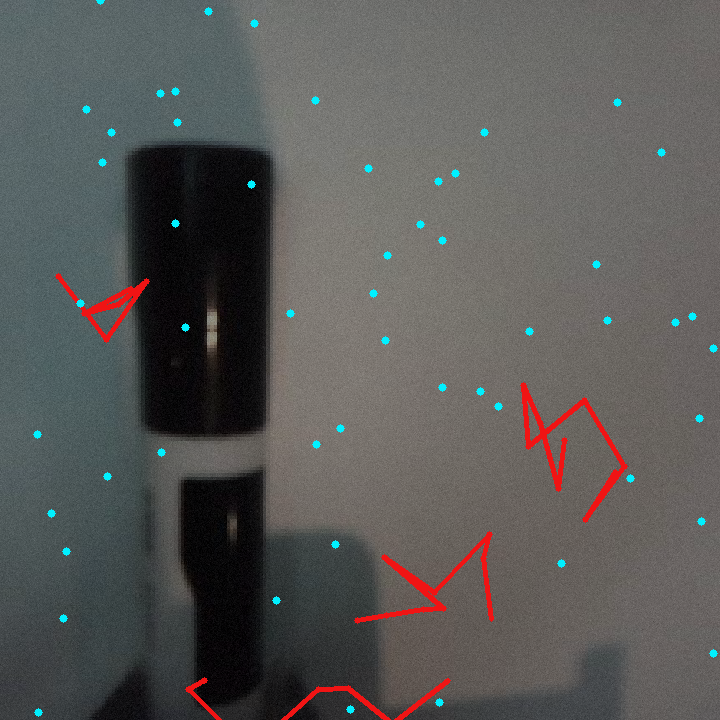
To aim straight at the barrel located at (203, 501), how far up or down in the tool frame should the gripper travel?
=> 2.9 cm up
